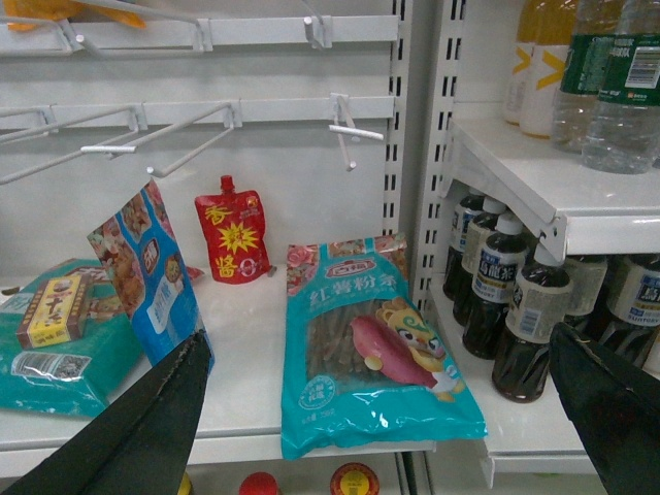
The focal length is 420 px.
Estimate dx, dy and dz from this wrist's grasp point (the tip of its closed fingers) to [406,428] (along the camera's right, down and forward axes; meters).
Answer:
(0.058, 0.145, 0.304)

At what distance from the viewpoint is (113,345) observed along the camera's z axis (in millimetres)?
478

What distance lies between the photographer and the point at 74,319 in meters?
0.476

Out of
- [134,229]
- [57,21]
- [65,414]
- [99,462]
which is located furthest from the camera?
[57,21]

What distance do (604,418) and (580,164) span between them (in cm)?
40.6

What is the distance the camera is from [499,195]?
42.3 centimetres

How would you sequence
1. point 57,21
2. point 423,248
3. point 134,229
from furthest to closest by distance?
point 423,248, point 57,21, point 134,229

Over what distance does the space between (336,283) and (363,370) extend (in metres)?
0.180

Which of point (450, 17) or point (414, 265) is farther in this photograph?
point (414, 265)

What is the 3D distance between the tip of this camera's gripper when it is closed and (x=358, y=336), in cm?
39.5

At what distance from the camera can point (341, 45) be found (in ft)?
1.850

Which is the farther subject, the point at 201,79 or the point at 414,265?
the point at 414,265

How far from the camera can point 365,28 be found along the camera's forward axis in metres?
0.532

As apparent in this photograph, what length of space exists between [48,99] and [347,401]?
22.25 inches

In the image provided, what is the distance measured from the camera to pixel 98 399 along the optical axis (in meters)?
0.434

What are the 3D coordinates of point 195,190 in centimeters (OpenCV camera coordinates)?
(-22.6, -10.7, 65.3)

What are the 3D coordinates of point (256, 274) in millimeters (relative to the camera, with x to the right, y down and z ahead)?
(-136, 28, 683)

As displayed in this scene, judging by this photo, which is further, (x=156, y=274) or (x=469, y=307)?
(x=469, y=307)

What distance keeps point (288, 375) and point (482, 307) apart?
277 mm

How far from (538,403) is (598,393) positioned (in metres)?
0.510

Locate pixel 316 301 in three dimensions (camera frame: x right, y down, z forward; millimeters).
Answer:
(-32, 62, 581)

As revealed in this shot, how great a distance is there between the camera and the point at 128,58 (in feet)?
1.790

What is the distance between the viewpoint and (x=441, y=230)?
2.362 ft

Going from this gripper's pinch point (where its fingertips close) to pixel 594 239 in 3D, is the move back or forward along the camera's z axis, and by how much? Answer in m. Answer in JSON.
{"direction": "forward", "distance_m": 0.213}

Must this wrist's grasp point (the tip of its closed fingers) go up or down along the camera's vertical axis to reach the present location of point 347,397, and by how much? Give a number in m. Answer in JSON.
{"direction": "down", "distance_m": 0.121}

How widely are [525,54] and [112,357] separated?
622mm

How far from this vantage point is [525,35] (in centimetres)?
51.7
